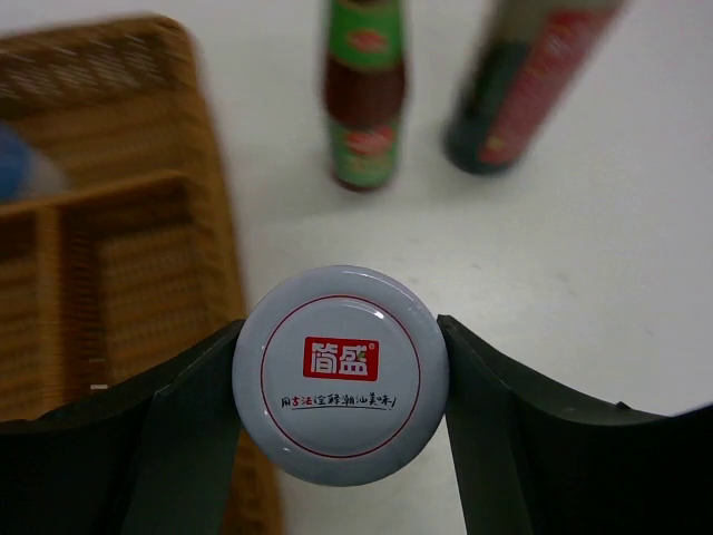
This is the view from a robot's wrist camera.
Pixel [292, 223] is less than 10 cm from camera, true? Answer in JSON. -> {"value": false}
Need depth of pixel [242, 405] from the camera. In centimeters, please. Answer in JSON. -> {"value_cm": 11.5}
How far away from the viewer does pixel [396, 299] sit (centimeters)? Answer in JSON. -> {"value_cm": 11.9}
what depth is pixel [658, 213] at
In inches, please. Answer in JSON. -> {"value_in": 12.4}
